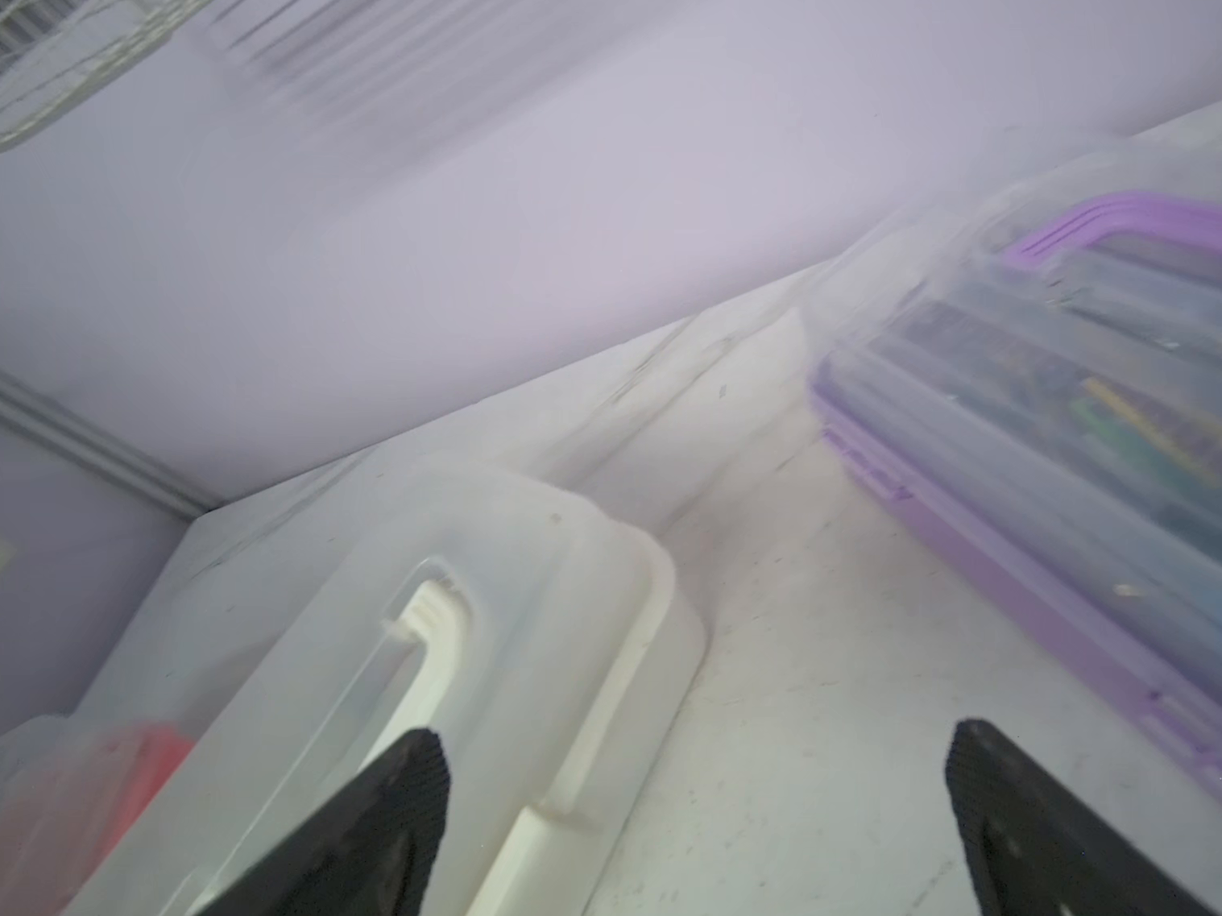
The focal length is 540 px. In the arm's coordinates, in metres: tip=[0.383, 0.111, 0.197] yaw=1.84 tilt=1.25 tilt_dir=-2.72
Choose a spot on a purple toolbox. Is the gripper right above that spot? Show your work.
Purple toolbox: at (1181, 472)
Spot straight below the gripper: (876, 891)
Offset right in the image ~ 0.119 m
Offset up in the image ~ 0.072 m
Image right, in the arm's axes = (cos(yaw), sin(yaw)) = (cos(1.84), sin(1.84)) = (-0.266, 0.964)
Image up, in the arm's axes = (-sin(yaw), cos(yaw)) = (-0.964, -0.266)
Move = offset right * image right + offset up * image up = 0.119 * (-0.266, 0.964) + 0.072 * (-0.964, -0.266) = (-0.101, 0.096) m
Goal = tip + move = (0.383, 0.111) + (-0.101, 0.096) = (0.282, 0.207) m
Distance to move = sqrt((-0.101)**2 + 0.096**2) = 0.139 m
Lined up (within 0.02 m)? 0.139 >= 0.02, so no
